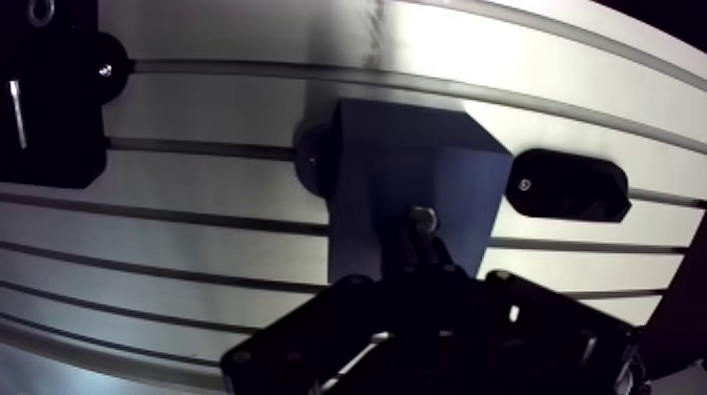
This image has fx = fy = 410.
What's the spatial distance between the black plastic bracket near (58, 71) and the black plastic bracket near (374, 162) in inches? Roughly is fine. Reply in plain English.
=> Estimated: 8 inches.
